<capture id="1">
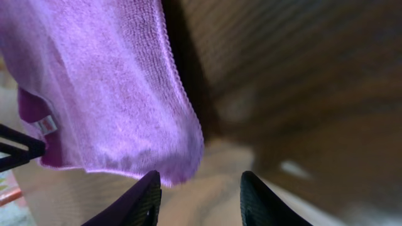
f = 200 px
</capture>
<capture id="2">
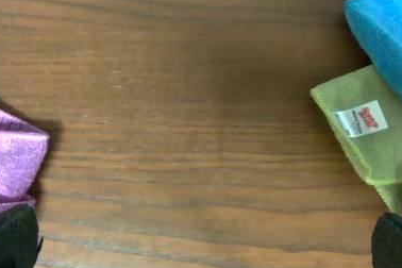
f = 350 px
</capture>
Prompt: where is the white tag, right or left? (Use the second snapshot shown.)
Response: Right

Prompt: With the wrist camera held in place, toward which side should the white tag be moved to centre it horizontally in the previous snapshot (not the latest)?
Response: Right

